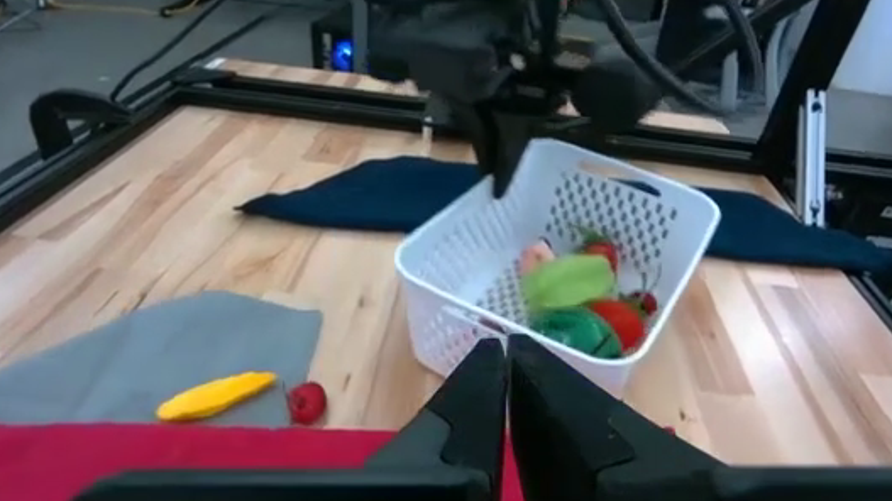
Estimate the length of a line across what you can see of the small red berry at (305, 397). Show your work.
True span ~ 2.5 cm
Endpoints: (303, 382), (311, 424)
Span in pixels = sqrt((311 - 303)**2 + (424 - 382)**2) = 43 px
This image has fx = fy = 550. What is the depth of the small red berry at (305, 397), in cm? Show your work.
Depth = focal length * true span / span in pixels = 550 * 2.5 / 43 = 32.0 cm
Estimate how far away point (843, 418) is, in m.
0.36
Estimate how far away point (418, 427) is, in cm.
6.8
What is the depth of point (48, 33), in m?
3.35
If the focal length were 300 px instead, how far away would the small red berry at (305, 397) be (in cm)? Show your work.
Depth = focal length * true span / span in pixels = 300 * 2.5 / 43 = 17.4 cm
